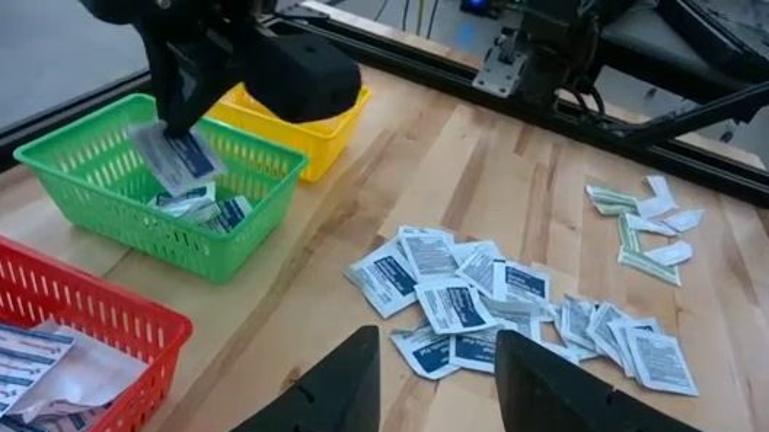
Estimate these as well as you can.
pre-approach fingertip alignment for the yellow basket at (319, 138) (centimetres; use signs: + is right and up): [-7.6, 2.2]
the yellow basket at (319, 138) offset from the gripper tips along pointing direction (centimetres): 29.6
